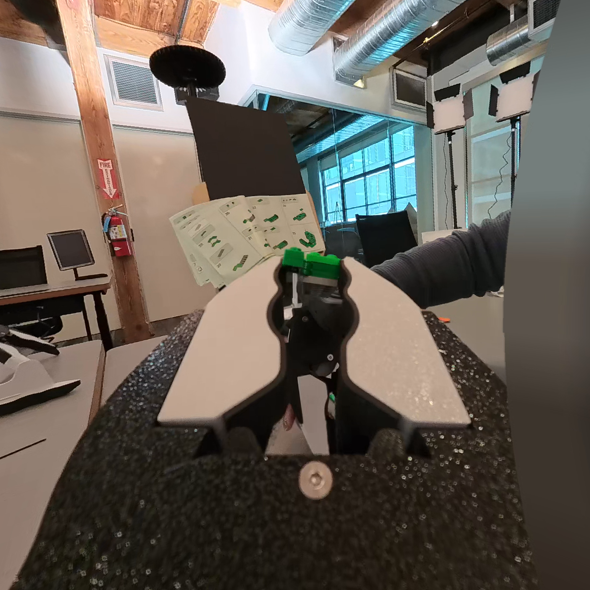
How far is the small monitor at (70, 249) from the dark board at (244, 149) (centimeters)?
254.1 cm

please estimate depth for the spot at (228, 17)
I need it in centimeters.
289.0 cm

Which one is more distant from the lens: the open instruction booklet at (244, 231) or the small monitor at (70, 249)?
the small monitor

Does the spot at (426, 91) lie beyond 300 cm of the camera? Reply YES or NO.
YES

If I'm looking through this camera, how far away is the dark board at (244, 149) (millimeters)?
757 mm

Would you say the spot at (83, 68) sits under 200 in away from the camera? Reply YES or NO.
YES

